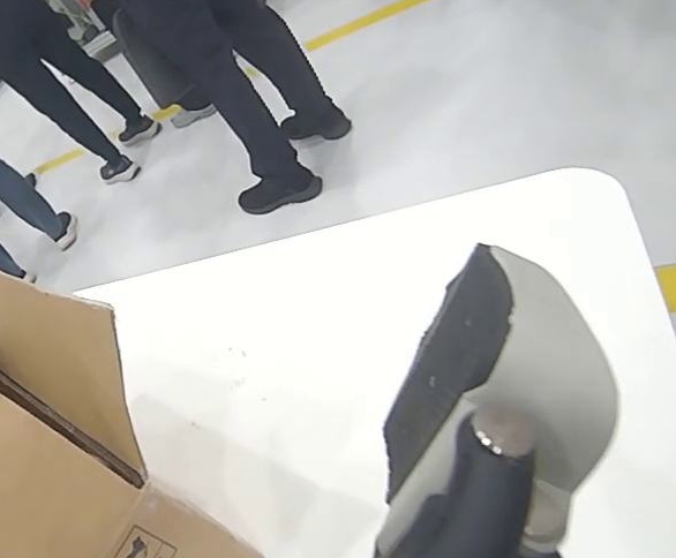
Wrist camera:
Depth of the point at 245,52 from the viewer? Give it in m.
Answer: 1.647m
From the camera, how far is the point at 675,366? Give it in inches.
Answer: 17.2in
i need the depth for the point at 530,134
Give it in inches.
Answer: 64.1in
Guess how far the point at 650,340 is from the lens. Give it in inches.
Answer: 17.9in
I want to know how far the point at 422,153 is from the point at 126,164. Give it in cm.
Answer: 142.4cm
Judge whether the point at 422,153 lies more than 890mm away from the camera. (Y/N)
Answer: Y
